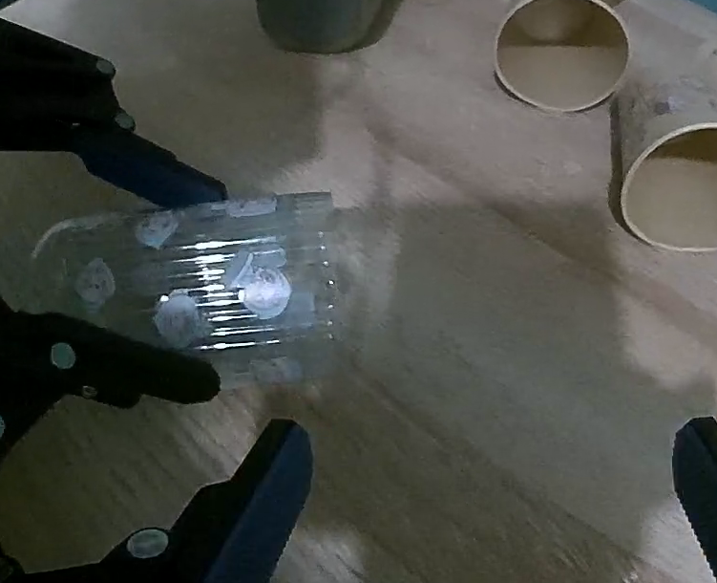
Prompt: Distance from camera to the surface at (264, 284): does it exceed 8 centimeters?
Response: yes

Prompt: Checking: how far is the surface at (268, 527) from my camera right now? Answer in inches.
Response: That's 3.8 inches.

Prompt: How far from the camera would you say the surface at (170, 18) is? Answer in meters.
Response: 0.368 meters or so.

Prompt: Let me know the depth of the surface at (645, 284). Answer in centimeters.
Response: Looks like 22.6 centimeters.

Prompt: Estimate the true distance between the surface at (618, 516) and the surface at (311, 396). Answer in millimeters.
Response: Roughly 112 millimeters.

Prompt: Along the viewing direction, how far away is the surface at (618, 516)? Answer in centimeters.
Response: I'd say 17.0 centimeters.

